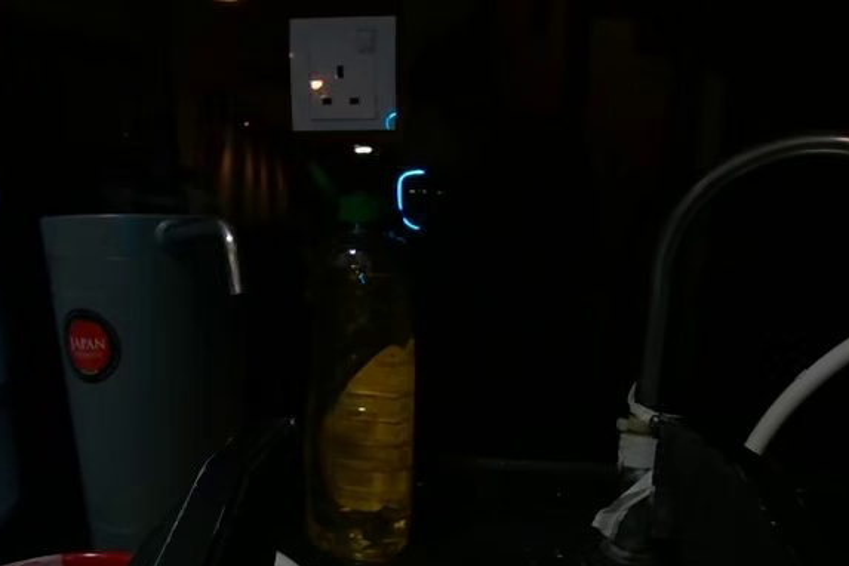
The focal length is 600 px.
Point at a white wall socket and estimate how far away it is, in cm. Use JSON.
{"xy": [343, 58], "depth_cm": 45.7}
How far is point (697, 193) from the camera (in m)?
0.369
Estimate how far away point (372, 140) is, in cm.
46.7
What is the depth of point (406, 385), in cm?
43.7
